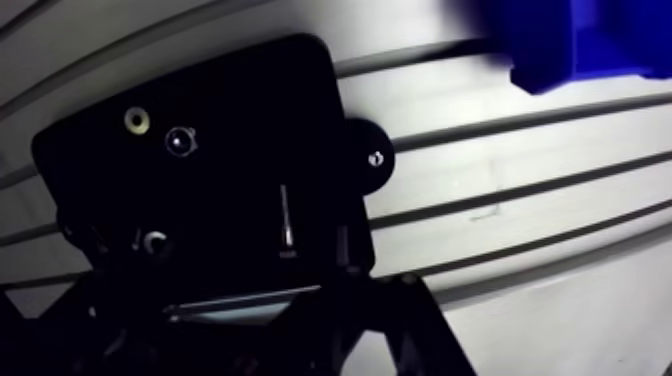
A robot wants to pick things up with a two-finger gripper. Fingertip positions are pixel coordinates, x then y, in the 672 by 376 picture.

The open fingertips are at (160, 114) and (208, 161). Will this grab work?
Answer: Yes

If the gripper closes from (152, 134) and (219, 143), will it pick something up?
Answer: Yes

